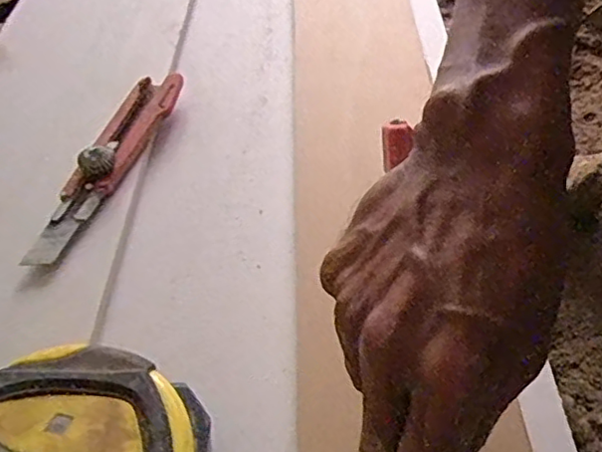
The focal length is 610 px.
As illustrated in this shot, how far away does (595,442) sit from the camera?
0.285m

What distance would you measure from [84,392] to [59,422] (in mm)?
15

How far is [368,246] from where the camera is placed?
8.76 inches

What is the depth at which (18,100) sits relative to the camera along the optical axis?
1.632 ft

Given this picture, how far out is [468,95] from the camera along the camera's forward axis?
219 millimetres

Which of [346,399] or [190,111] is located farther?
[190,111]

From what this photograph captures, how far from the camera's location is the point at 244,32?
531 mm

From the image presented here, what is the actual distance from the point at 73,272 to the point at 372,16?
0.313m

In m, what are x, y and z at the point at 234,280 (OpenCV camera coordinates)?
(-0.037, 0.030, 0.347)

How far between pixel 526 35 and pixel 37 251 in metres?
0.282

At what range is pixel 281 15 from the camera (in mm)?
540

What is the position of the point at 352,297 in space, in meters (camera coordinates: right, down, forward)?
(0.018, 0.025, 0.216)

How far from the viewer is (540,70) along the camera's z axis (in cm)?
21.7

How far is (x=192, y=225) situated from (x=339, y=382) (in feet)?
0.491

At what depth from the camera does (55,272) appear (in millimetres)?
354

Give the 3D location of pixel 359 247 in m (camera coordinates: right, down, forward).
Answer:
(0.022, 0.008, 0.225)

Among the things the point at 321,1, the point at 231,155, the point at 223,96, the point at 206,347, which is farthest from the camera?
the point at 321,1

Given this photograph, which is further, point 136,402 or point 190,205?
point 190,205

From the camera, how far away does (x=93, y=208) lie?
380 millimetres

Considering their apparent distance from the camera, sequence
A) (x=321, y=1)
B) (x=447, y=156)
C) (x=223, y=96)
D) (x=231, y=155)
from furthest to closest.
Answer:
(x=321, y=1), (x=223, y=96), (x=231, y=155), (x=447, y=156)

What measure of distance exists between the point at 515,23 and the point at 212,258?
0.212m

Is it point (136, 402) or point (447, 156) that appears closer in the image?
point (447, 156)

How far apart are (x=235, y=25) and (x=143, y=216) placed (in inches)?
9.18
